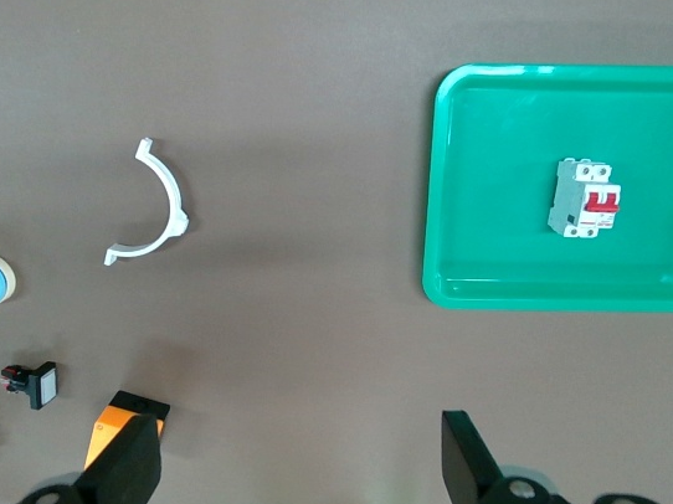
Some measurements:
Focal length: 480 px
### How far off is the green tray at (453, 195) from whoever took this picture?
53.6 cm.

